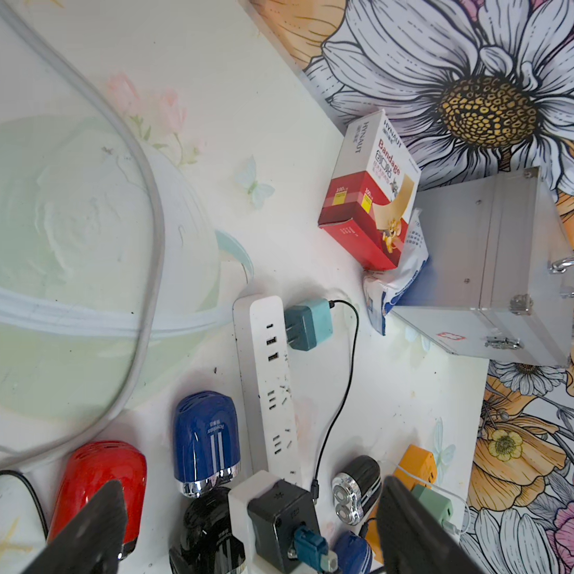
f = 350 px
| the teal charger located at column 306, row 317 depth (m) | 0.344 |
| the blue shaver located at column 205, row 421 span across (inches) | 2.0 |
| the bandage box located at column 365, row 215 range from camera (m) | 0.369 |
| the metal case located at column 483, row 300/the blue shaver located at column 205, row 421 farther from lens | metal case |
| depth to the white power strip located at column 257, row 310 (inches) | 12.0 |
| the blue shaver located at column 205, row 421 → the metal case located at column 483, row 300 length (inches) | 12.5 |
